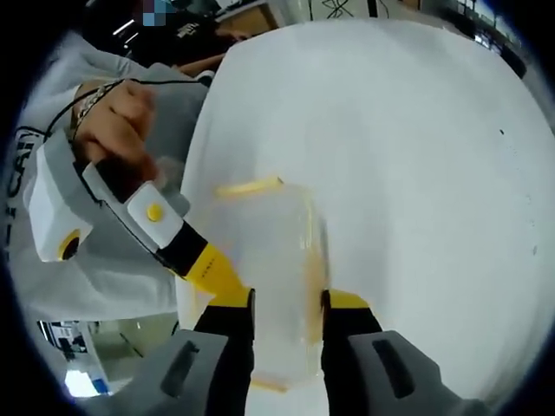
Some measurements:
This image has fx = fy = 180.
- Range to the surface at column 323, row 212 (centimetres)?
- The surface at column 323, row 212 sits about 20cm away.
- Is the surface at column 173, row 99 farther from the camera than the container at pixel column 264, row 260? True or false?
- true
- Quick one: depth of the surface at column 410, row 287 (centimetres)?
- About 15cm.
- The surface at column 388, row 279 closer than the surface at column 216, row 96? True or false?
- true
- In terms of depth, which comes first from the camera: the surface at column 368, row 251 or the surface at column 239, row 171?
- I'd say the surface at column 368, row 251.
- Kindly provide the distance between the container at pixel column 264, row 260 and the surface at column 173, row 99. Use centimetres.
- Straight line: 38cm.
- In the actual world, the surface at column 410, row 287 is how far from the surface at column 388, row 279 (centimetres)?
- About 3cm, straight-line.
